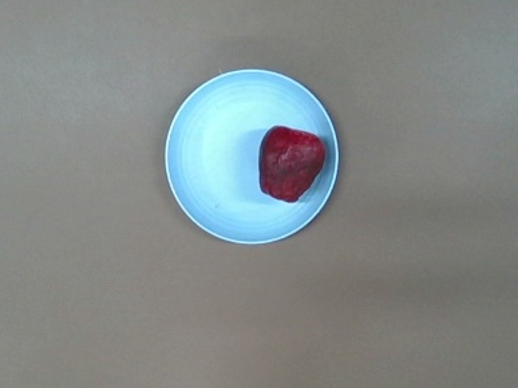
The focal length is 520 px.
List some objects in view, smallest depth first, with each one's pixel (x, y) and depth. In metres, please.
1. red apple: [291, 159], 0.569 m
2. light blue plate: [213, 139], 0.617 m

